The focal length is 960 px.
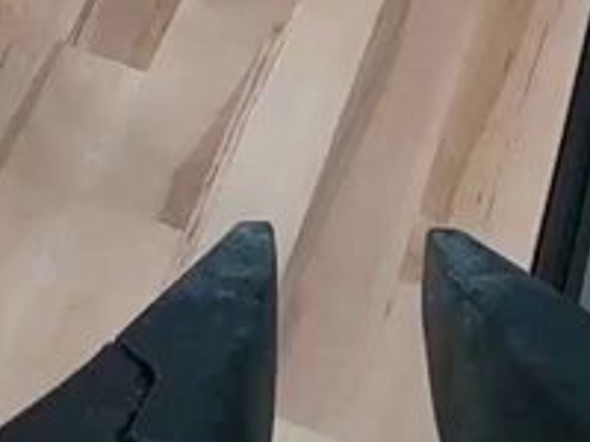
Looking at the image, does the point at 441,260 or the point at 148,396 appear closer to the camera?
the point at 148,396

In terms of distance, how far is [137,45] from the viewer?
0.43 metres

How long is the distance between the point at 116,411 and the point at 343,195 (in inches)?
13.53

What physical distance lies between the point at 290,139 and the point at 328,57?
0.05 meters

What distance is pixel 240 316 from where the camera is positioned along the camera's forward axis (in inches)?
3.26

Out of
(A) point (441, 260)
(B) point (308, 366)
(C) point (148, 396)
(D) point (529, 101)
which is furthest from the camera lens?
(D) point (529, 101)

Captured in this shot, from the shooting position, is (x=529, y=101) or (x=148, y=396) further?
(x=529, y=101)

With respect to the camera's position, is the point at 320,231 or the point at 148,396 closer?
the point at 148,396

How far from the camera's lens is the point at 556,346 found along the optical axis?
3.09 inches

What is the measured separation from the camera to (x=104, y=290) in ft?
1.26

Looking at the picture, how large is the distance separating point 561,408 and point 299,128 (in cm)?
35.2

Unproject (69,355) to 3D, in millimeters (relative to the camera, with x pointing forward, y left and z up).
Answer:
(373, 87, -51)

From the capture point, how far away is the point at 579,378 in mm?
73

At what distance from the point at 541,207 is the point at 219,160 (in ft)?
0.46

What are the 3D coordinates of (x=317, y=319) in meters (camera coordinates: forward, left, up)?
(0.387, -0.009, -0.038)

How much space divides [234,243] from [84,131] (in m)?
0.32

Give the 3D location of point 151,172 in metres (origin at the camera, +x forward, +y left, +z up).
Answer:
(0.404, 0.061, 0.021)

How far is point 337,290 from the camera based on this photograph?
1.285 ft

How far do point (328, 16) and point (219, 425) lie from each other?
39.0cm

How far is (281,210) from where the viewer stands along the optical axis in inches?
15.86

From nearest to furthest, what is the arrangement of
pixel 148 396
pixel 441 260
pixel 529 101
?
pixel 148 396
pixel 441 260
pixel 529 101

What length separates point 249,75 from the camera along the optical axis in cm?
42.5

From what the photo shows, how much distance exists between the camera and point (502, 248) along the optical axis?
1.327ft
